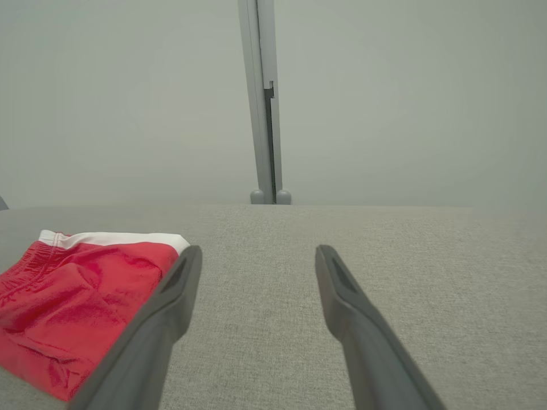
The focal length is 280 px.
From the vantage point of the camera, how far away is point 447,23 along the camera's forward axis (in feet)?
1.82

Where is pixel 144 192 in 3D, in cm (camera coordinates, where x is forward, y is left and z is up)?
(83.9, 39.7, 4.0)

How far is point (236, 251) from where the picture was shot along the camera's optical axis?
0.32 m

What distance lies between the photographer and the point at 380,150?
2.238 feet

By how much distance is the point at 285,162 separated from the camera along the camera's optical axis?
0.73 m

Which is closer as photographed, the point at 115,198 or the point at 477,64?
the point at 477,64

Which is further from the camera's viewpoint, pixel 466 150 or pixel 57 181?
pixel 57 181

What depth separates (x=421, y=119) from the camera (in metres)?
0.64

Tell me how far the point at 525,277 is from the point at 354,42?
509mm

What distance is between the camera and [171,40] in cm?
63.4

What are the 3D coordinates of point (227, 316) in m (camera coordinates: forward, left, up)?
(0.241, 0.042, -0.099)

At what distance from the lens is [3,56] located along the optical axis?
69.1 centimetres

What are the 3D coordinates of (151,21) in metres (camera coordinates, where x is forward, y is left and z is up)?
(0.621, 0.268, 0.403)

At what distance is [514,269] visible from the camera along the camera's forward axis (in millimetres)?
285

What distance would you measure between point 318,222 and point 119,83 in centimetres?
63.3

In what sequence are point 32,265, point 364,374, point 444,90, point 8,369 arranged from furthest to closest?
point 444,90 → point 32,265 → point 8,369 → point 364,374

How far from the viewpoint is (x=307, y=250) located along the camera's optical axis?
322 millimetres

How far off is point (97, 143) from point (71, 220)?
0.43 m

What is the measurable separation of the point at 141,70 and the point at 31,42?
29.9 cm

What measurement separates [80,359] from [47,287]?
84 millimetres

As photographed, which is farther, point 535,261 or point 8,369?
point 535,261

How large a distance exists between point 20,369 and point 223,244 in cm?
21.5

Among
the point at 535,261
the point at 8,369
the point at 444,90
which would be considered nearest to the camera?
the point at 8,369
